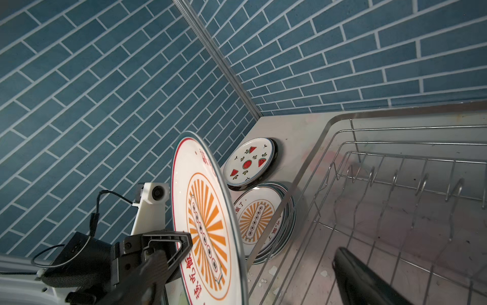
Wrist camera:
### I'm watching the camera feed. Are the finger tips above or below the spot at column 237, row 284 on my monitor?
The finger tips appear above the spot at column 237, row 284 in the camera image.

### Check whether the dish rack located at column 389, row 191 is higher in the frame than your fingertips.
Yep.

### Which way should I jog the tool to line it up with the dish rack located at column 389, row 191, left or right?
Should be right.

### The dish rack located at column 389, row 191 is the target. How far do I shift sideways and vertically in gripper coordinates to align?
Go 26.4 cm to the right and 10.1 cm down.

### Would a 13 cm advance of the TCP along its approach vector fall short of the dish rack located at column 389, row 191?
Yep.

